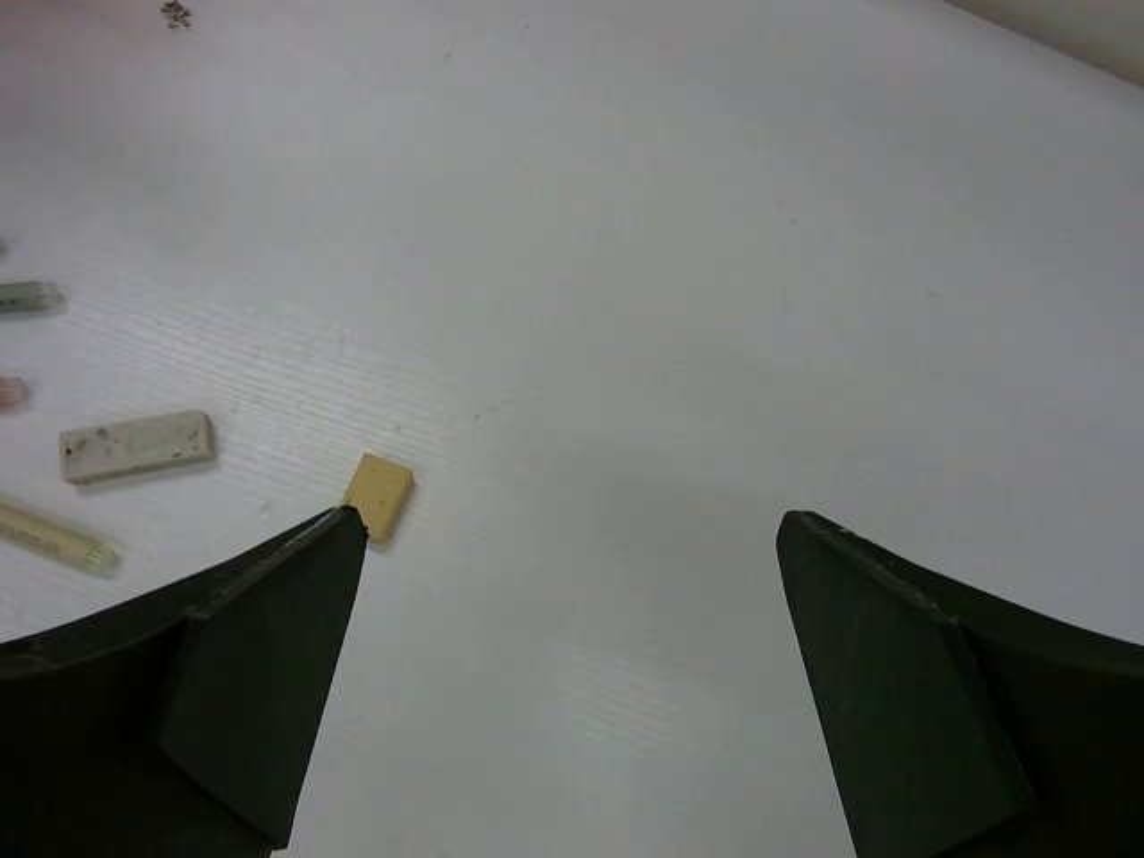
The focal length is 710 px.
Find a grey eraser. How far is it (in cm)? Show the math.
Position in the image: (109, 451)
Edge pixels: (131, 420), (141, 473)
Apparent size = √((141 − 131)² + (473 − 420)²) = 54 px
Physical size ≈ 2.2 cm
Distance = focal length × physical size ÷ apparent size = 710 × 2.2 ÷ 54 = 28.9 cm
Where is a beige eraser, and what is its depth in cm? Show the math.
Position in the image: (379, 490)
Edge pixels: (350, 486), (401, 509)
Apparent size = √((401 − 350)² + (509 − 486)²) = 56 px
Physical size ≈ 2.3 cm
Distance = focal length × physical size ÷ apparent size = 710 × 2.3 ÷ 56 = 29.2 cm
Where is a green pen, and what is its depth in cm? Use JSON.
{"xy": [29, 295], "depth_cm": 29.4}
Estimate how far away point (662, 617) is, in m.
0.306
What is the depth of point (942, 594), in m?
0.093
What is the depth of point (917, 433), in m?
0.361
